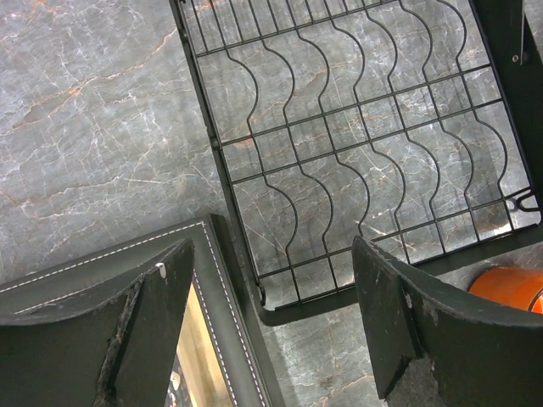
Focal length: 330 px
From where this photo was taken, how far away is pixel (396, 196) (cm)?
Approximately 33.3 centimetres.
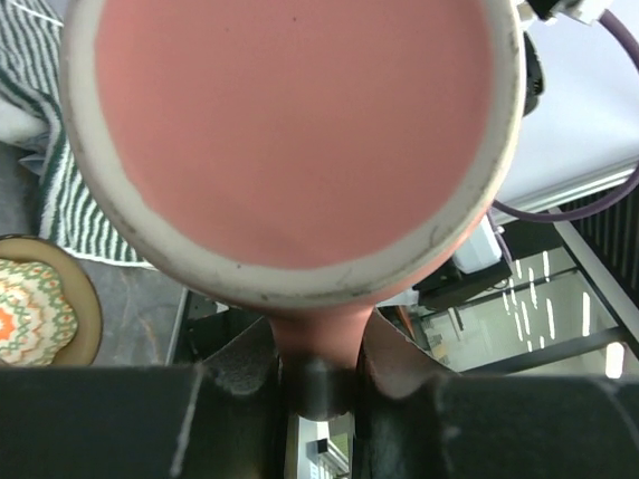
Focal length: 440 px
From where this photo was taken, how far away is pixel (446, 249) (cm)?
Approximately 6.4 centimetres.
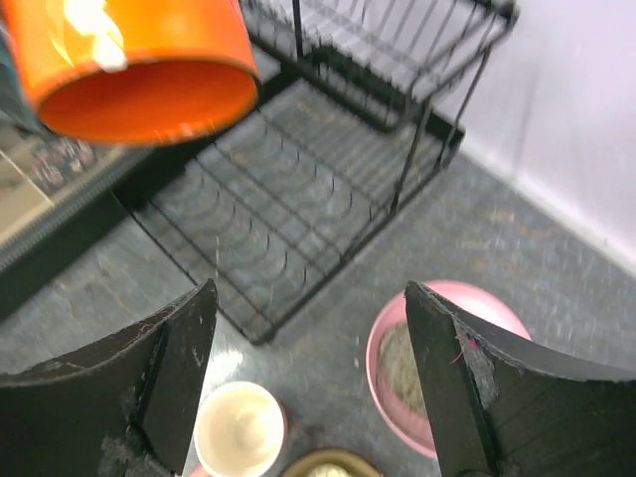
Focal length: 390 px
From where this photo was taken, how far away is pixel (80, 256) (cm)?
Approximately 53.9 centimetres.
